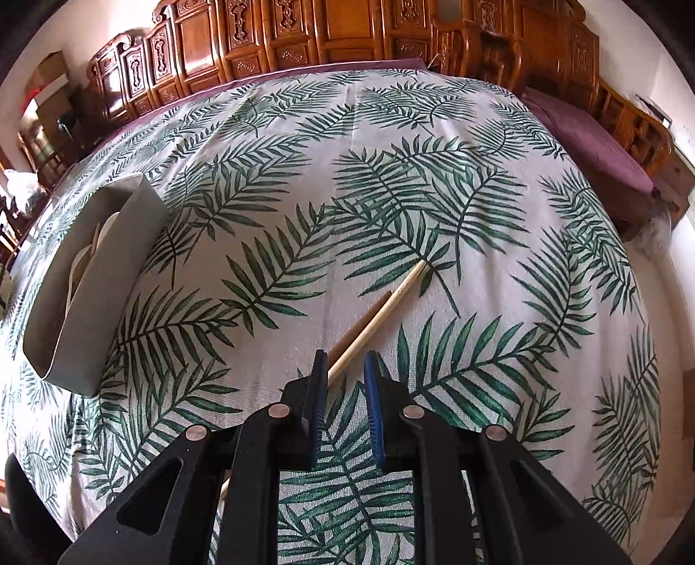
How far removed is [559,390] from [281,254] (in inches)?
8.16

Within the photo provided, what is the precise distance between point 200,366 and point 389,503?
13.7 centimetres

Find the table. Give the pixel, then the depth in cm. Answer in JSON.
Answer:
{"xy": [479, 173], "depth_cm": 21.4}

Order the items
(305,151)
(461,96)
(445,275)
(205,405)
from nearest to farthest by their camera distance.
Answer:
1. (205,405)
2. (445,275)
3. (305,151)
4. (461,96)

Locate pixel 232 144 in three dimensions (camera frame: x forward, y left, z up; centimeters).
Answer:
(28.3, 14.2, 17.4)

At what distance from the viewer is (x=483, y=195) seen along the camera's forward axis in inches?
7.92

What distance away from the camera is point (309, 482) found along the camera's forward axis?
0.110 m

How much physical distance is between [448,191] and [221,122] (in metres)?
0.354

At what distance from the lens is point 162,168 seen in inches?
11.13

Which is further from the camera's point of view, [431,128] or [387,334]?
[431,128]

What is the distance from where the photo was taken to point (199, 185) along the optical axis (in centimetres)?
23.8

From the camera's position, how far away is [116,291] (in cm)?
16.3

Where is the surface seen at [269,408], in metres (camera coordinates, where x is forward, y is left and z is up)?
(0.076, 0.025, -0.039)

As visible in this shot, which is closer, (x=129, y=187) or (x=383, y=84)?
(x=129, y=187)

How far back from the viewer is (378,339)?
14.8 cm

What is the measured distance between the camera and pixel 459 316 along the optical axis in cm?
15.0

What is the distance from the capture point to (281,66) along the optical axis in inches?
33.46

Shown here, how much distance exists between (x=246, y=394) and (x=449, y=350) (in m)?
0.118

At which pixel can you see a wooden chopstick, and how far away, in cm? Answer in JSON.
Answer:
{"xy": [382, 311], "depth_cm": 15.3}
